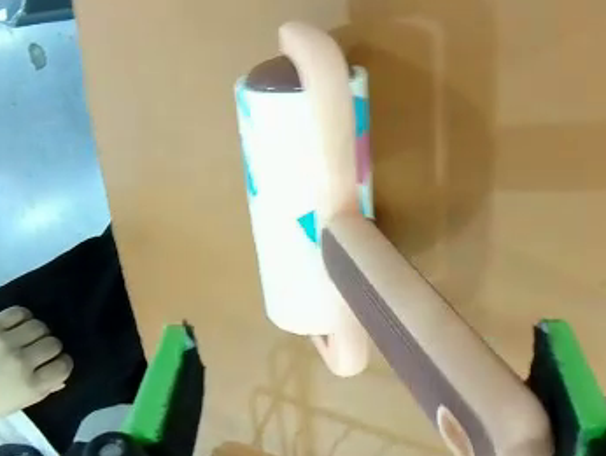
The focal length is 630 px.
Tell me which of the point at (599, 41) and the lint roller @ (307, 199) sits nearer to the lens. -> The nearer one is the point at (599, 41).
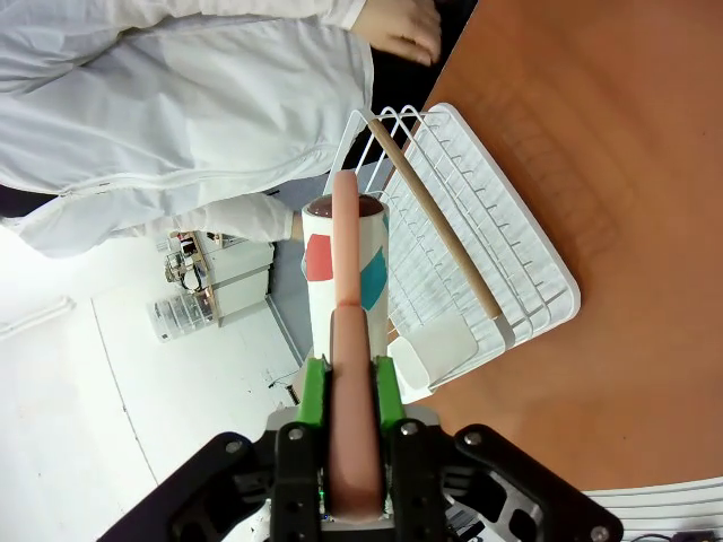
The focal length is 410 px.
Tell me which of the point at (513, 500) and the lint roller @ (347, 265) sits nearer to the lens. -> The nearer one is the point at (513, 500).
